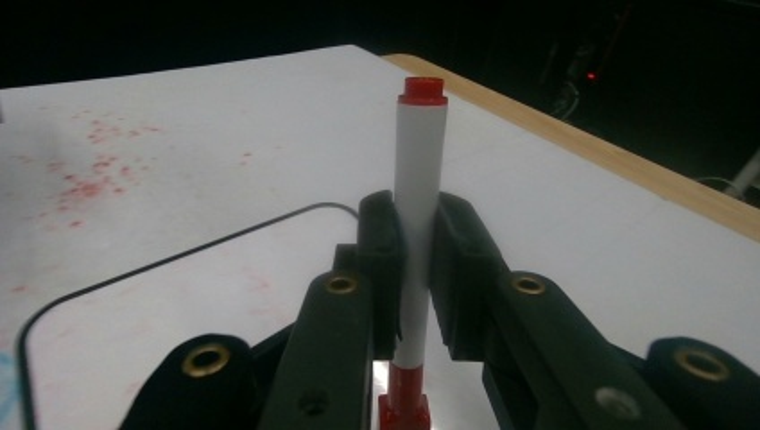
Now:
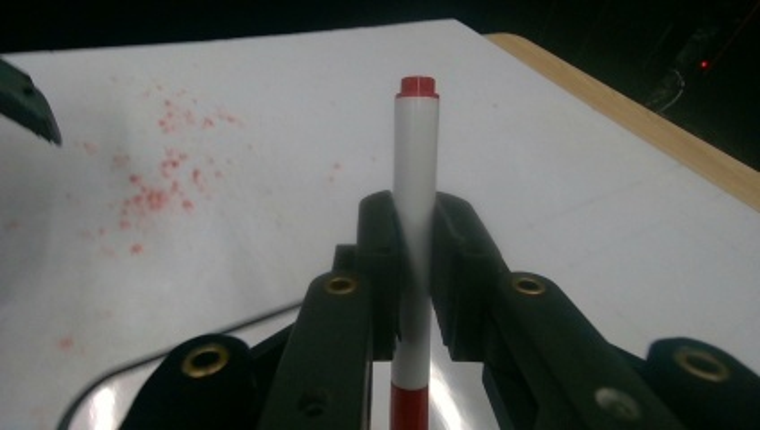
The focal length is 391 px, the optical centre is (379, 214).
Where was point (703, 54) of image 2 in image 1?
[588, 68]
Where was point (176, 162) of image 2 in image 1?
[107, 162]
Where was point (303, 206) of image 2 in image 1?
[219, 183]
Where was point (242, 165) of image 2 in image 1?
[166, 160]
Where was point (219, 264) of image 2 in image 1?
[149, 226]
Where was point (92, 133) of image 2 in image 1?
[26, 149]
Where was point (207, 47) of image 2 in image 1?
[129, 79]
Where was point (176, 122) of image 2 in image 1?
[105, 135]
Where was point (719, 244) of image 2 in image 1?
[549, 178]
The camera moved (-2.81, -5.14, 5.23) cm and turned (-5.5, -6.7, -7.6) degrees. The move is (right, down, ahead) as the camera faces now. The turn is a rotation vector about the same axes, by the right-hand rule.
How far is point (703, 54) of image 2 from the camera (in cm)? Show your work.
Same point in image 1: (588, 68)
Lens distortion: small
Corrected for the turn = (588, 68) rotated by (5.5, 6.7, 7.6) degrees = (684, 46)
Shift in x = 684 - 703 = -19 px
Pixels from centre = 684 - 379 = 305 px
Depth = (focal length * move right - pixels from centre * move ahead) / shift = (391 * (-2.81) - 305 * 5.23) / (-19) = (-1098.71 - 1595.15) / (-19) = -2693.86 / (-19) = 141.8 cm
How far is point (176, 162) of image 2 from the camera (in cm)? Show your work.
Same point in image 1: (107, 162)
Lens distortion: small
Corrected for the turn = (107, 162) rotated by (5.5, 6.7, 7.6) degrees = (176, 97)
Shift in y = 97 - 162 = -65 px
Pixels from centre = 97 - 214 = -117 px
Depth = (focal length * move down - pixels from centre * move ahead) / shift = (391 * (-5.14) - (-117) * 5.23) / (-65) = (-2009.74 - (-611.91)) / (-65) = -1397.83 / (-65) = 21.5 cm
